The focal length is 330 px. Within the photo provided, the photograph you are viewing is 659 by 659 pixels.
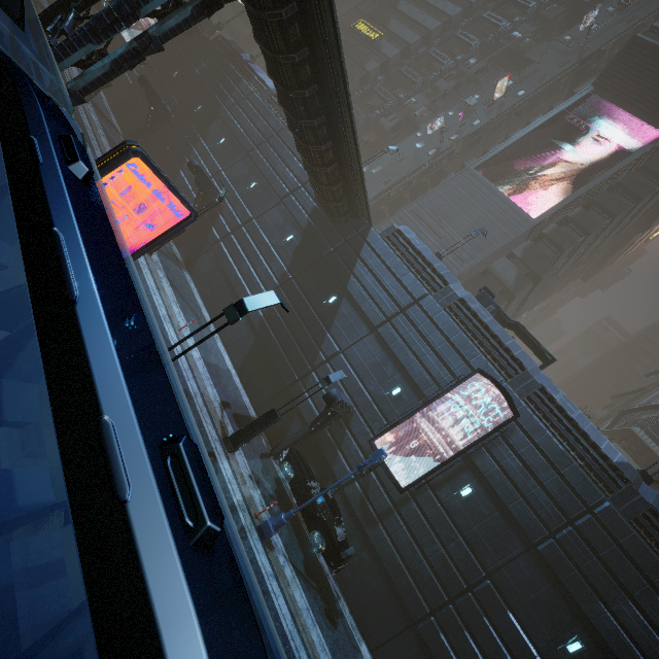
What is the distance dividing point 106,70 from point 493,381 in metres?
18.5

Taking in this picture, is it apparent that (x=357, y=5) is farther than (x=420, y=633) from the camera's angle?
Yes

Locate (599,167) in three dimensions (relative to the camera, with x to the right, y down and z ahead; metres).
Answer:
(39.20, -23.52, 47.78)

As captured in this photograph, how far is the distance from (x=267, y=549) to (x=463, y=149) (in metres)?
43.8

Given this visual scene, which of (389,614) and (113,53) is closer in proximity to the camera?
(113,53)

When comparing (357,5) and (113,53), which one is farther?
(357,5)

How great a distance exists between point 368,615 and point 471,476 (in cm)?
758

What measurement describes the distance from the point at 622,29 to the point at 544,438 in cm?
5031

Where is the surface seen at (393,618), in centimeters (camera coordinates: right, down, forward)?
(278, 1248, 1424)

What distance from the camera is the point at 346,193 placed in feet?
63.3

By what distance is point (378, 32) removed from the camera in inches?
1635

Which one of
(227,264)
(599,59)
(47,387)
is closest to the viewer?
(47,387)

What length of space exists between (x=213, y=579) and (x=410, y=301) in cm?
1822

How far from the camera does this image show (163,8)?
1090 cm

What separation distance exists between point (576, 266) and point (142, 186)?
54.4 meters

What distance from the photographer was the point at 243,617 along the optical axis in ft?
4.59

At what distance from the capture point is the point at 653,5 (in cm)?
3725

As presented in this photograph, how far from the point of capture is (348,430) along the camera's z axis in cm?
1717

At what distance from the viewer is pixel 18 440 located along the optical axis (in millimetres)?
6355

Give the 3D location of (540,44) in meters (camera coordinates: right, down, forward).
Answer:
(24.98, -33.78, 39.09)

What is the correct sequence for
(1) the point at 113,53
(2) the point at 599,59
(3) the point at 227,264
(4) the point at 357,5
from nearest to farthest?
(1) the point at 113,53 < (3) the point at 227,264 < (2) the point at 599,59 < (4) the point at 357,5

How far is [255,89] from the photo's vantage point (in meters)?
29.0

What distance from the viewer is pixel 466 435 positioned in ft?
51.8
